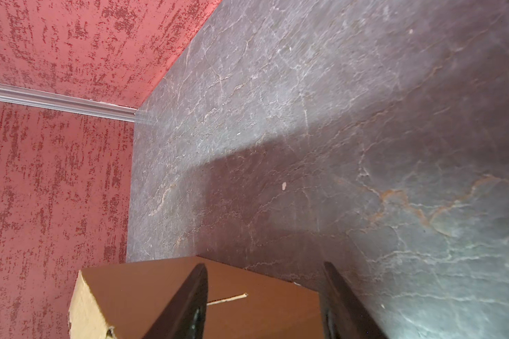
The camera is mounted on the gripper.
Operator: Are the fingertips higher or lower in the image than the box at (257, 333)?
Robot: higher
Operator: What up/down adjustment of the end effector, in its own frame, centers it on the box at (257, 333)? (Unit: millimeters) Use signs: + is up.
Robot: -59
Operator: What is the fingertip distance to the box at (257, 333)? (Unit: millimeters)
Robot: 60
